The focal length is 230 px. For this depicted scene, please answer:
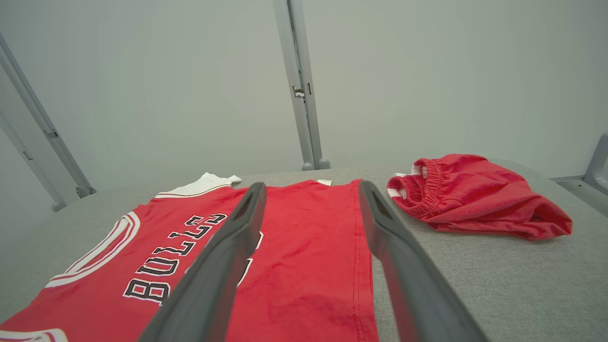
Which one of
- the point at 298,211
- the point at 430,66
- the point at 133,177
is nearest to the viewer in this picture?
the point at 298,211

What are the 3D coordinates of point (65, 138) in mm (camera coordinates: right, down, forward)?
(-929, -115, 876)

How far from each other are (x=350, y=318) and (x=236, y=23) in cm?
73.0

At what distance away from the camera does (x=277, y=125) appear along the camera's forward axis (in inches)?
30.11

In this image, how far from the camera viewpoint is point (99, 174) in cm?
94.1

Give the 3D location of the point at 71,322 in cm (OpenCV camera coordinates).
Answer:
(-25.9, 17.2, 24.2)

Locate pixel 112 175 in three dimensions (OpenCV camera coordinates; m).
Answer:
(-0.781, 0.029, 0.936)

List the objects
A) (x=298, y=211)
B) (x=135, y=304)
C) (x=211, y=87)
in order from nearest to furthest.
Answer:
1. (x=135, y=304)
2. (x=298, y=211)
3. (x=211, y=87)

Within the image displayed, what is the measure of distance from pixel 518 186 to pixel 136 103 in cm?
100.3

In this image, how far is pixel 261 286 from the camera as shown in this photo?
0.801 ft

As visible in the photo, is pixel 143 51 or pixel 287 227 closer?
pixel 287 227

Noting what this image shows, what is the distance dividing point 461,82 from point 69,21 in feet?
3.93

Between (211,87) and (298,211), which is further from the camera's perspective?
(211,87)

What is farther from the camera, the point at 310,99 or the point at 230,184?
the point at 310,99

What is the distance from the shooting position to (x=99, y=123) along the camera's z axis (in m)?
0.83

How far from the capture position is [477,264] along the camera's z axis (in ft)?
0.77

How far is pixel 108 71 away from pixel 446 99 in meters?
1.07

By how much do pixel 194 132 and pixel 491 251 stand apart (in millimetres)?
836

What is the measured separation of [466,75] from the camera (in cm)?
65.5

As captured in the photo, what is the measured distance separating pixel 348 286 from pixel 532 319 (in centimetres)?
15.5

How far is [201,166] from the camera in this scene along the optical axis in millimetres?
863

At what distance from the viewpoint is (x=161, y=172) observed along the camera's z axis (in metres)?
0.90

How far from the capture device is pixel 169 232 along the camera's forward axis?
1.161 feet
